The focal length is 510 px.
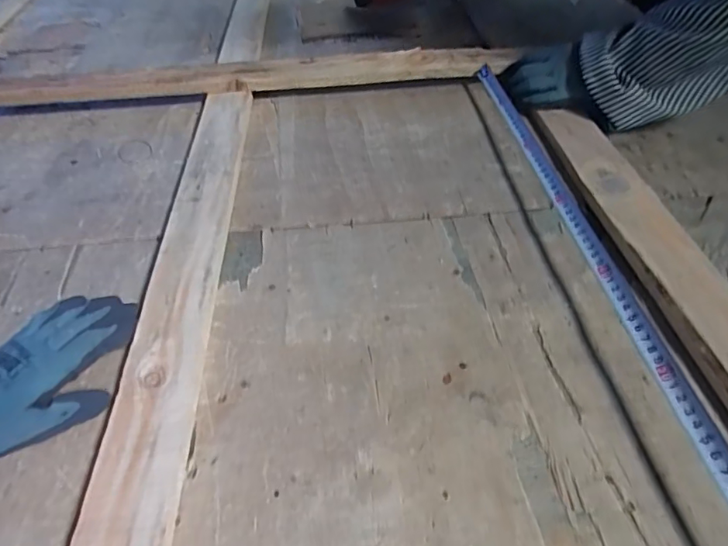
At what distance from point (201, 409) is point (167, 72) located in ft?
1.662

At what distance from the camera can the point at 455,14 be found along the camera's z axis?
0.930 meters

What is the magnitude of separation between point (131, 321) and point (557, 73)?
0.563 meters

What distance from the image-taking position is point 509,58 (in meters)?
0.697

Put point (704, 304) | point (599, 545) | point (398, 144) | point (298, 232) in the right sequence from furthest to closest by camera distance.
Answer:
point (398, 144)
point (298, 232)
point (704, 304)
point (599, 545)

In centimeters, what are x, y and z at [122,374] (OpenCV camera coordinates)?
(-18.5, 7.8, 38.6)

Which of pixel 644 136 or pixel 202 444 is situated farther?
pixel 644 136

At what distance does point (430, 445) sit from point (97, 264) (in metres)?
0.353

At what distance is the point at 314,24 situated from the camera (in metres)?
0.893

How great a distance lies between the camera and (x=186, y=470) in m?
0.347

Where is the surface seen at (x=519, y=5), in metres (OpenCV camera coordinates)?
(0.280, -0.484, 0.937)

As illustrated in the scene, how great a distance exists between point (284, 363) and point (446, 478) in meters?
0.150

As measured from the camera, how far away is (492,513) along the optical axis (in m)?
0.329

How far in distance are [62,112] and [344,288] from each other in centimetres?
49.9

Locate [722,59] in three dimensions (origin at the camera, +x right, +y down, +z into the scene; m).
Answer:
(0.379, -0.226, 0.556)

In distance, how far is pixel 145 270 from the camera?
0.481m

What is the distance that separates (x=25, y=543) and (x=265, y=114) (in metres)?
0.532

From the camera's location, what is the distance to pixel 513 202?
0.556 metres

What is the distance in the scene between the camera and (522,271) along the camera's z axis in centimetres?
47.8

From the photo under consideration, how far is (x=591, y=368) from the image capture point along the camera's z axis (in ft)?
1.333

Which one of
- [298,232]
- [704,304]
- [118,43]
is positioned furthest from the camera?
[118,43]

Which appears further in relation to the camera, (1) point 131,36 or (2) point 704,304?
(1) point 131,36
